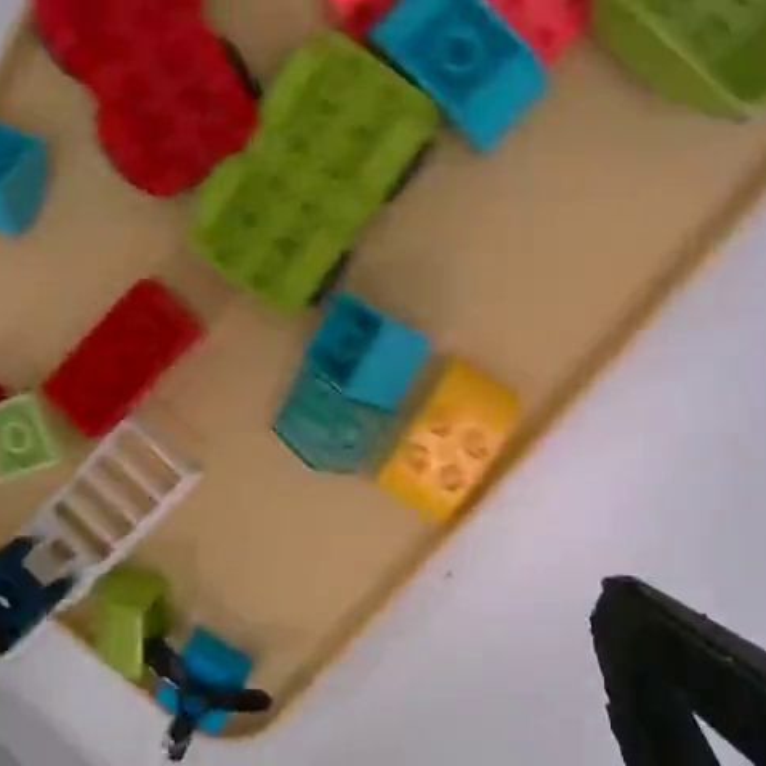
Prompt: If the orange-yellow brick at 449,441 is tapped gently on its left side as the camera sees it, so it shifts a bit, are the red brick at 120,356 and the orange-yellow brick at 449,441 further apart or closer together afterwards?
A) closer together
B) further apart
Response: B)

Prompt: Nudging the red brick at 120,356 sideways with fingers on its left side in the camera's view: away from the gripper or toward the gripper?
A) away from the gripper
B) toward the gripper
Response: B)

